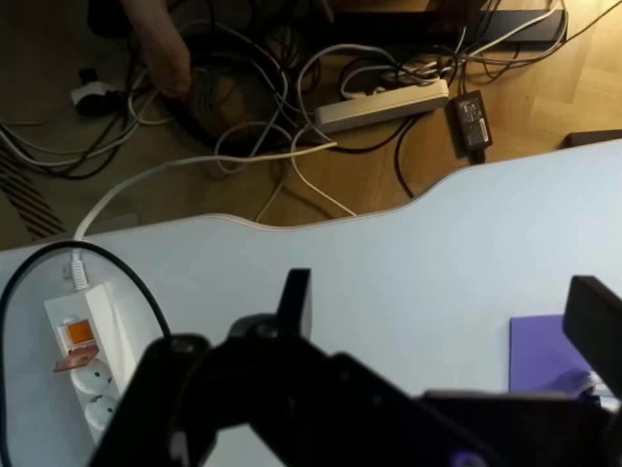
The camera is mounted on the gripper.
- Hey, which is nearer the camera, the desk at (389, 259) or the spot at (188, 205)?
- the desk at (389, 259)
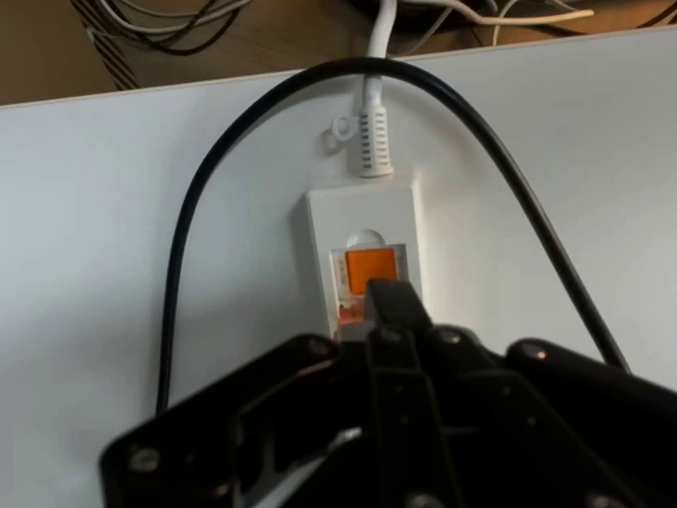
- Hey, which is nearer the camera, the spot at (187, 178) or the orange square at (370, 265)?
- the orange square at (370, 265)
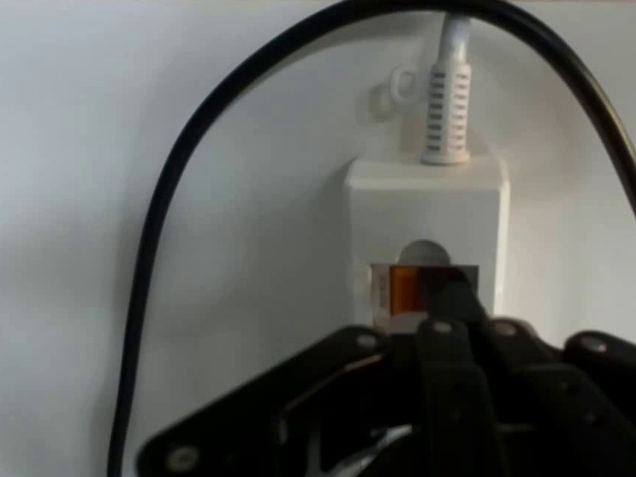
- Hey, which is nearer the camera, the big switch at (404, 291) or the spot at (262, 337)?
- the big switch at (404, 291)
